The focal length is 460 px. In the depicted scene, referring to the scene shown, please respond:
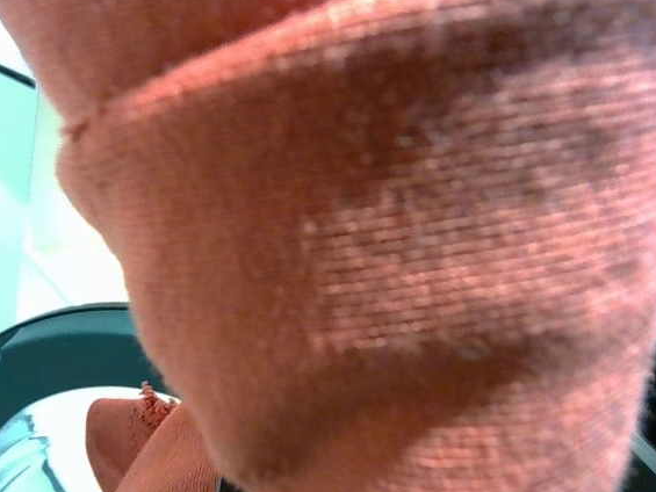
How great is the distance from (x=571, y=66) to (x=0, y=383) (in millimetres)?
438

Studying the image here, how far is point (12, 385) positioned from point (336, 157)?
409 mm

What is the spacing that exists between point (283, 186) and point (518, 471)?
48 mm

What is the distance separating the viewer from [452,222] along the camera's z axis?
0.188ft

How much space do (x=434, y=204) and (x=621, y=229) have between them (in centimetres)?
2.5

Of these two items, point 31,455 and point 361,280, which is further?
point 31,455

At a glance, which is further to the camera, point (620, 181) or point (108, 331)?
point (108, 331)

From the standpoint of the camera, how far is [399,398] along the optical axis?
0.061 metres

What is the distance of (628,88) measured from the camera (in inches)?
2.17

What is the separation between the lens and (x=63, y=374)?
34.5 cm

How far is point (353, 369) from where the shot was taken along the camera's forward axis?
0.060 m

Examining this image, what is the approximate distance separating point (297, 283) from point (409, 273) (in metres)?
0.014

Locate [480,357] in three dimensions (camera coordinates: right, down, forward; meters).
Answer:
(0.019, 0.014, 0.058)

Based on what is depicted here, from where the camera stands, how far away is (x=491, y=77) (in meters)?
0.053

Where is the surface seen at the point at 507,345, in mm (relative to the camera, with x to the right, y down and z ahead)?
(23, 12, 58)

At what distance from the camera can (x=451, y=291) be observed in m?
0.057

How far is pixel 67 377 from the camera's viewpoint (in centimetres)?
34.5

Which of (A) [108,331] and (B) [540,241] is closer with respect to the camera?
(B) [540,241]

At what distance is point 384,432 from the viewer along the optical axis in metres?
0.062

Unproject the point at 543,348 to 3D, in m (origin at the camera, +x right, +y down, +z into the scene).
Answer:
(0.027, 0.013, 0.059)

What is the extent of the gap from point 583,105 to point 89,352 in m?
0.370
